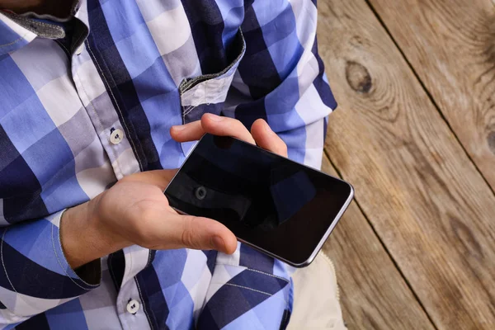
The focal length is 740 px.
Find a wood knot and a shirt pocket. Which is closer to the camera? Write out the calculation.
Wood knot: pixel (358, 77), depth: about 92.6 cm
Shirt pocket: pixel (209, 88), depth: about 68.2 cm
Compare the depths: 68.2 < 92.6
Closer to the camera: shirt pocket
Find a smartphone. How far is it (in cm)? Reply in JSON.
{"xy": [260, 198], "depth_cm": 59.2}
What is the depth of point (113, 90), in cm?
61.5
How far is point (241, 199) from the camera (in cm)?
59.4
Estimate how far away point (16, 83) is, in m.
0.57
